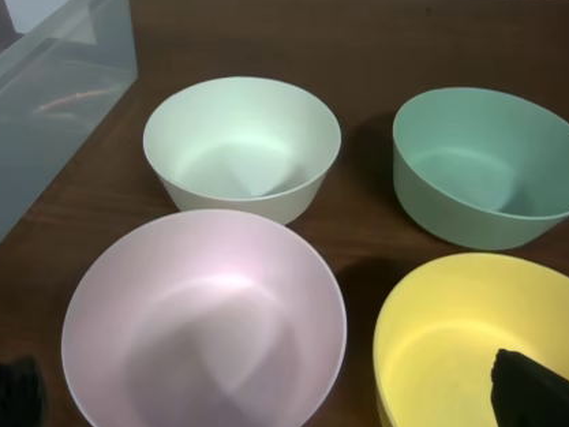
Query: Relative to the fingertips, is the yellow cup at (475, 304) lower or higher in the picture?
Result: higher
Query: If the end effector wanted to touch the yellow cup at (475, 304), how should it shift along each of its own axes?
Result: 113 mm right, 66 mm down, 119 mm forward
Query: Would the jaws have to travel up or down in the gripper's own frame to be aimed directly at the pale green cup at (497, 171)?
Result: down
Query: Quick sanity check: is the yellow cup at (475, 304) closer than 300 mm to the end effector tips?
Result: yes
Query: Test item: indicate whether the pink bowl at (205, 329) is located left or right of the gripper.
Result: left
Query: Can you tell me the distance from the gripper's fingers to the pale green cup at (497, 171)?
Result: 291 mm
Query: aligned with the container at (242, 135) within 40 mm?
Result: yes
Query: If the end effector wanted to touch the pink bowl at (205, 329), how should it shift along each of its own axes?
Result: 29 mm left, 82 mm down, 118 mm forward
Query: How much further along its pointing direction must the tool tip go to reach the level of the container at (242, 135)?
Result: 255 mm
